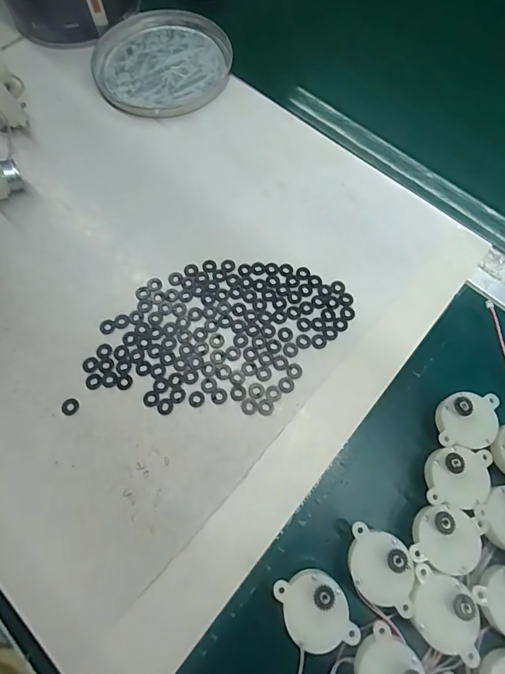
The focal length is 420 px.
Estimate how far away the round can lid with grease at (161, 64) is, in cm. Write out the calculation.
Edges: (91, 62), (232, 62)
True size ~ 13.7 cm
Apparent size = 232 - 91 = 141 px
Depth = focal length * true size / apparent size = 420 * 13.7 / 141 = 40.8 cm
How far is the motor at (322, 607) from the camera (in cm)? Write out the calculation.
Edges: (298, 572), (331, 652)
True size ~ 4.5 cm
Apparent size = sqrt((331 - 298)**2 + (652 - 572)**2) = 87 px
Depth = focal length * true size / apparent size = 420 * 4.5 / 87 = 21.7 cm
